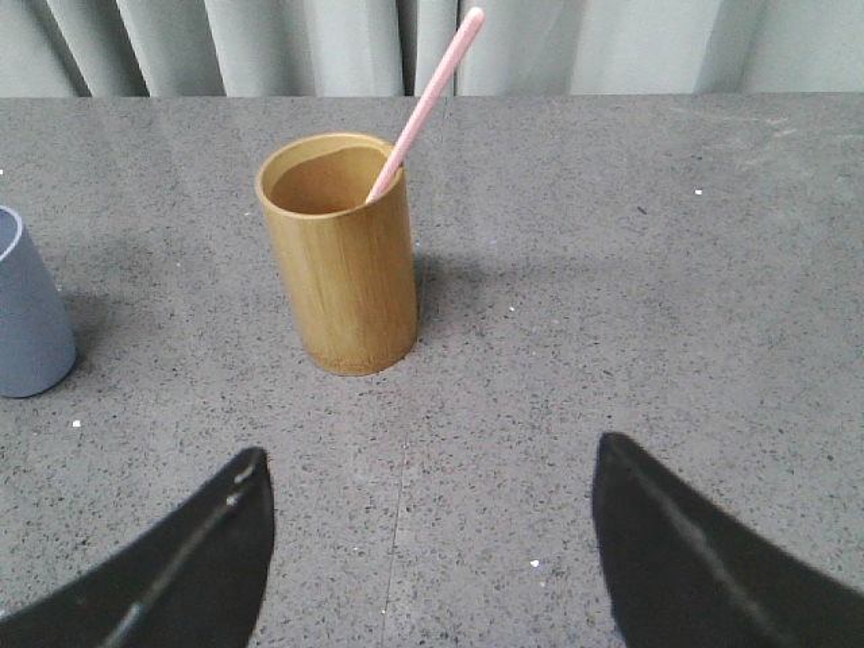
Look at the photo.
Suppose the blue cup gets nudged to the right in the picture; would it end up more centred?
yes
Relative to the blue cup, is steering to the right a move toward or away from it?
away from
